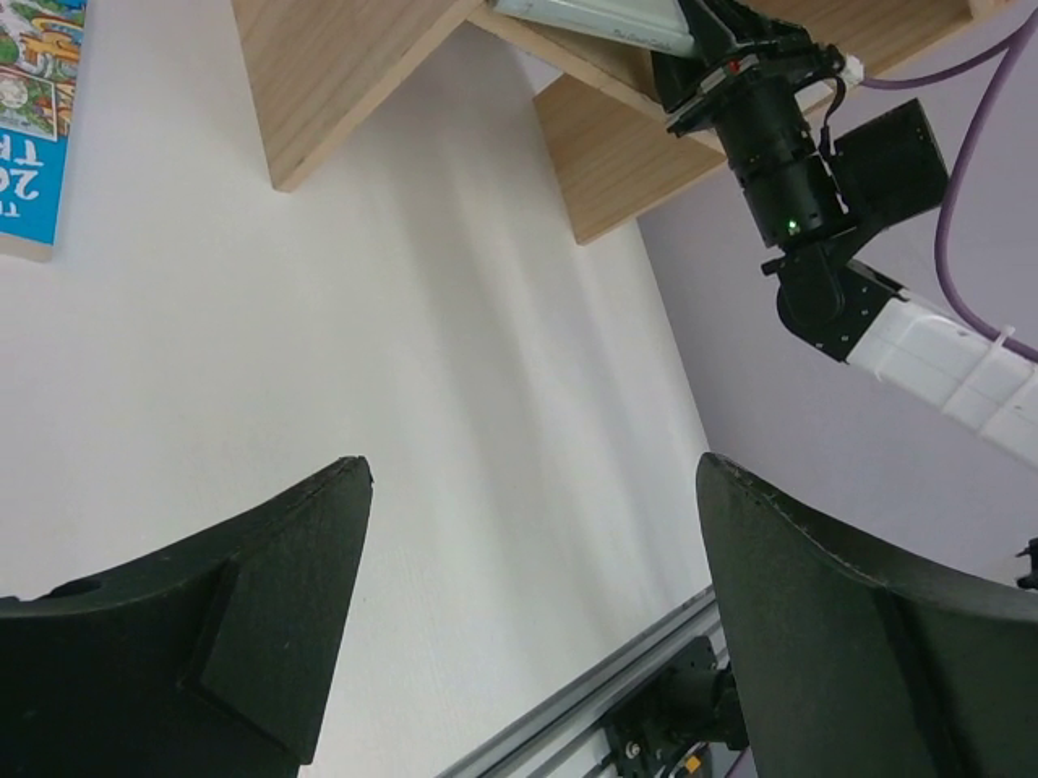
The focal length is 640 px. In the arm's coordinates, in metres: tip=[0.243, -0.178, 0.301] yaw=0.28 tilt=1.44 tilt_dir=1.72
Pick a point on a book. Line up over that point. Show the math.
Book: pixel (41, 31)
Where the gripper would land: (139, 615)
Offset right in the image ≈ -0.147 m
Offset up in the image ≈ 0.294 m
Image right, in the arm's axes = (cos(yaw), sin(yaw)) = (cos(0.28), sin(0.28)) = (0.961, 0.276)
Image up, in the arm's axes = (-sin(yaw), cos(yaw)) = (-0.276, 0.961)
Move = offset right × image right + offset up × image up = -0.147 × (0.961, 0.276) + 0.294 × (-0.276, 0.961) = (-0.222, 0.242) m
New position = tip + move = (0.243, -0.178) + (-0.222, 0.242) = (0.021, 0.064) m
Distance to move = √((-0.222)² + 0.242²) = 0.328 m
Lined up to begin with (within 0.02 m)? 0.328 ≥ 0.02, so no
